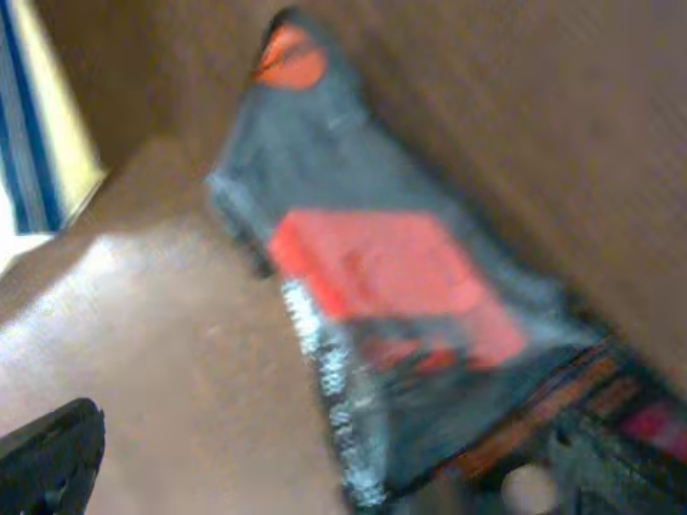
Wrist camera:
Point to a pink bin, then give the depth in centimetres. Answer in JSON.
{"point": null, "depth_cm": null}
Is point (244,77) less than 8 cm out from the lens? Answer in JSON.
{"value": false}
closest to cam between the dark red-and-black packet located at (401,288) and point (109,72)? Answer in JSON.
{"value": "dark red-and-black packet located at (401,288)"}
